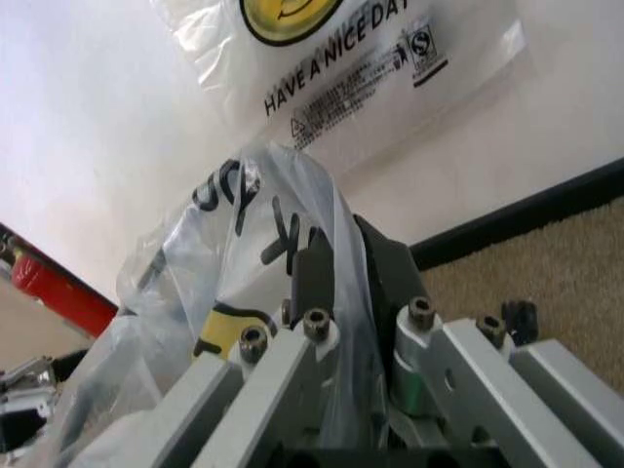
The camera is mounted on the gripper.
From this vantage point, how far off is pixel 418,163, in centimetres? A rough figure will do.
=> 44 cm
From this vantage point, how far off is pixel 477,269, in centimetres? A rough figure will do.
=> 50 cm
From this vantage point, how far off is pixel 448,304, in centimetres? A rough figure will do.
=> 51 cm
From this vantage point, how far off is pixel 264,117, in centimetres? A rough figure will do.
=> 40 cm
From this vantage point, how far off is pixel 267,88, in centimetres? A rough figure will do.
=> 37 cm
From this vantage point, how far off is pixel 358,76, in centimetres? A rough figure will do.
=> 36 cm
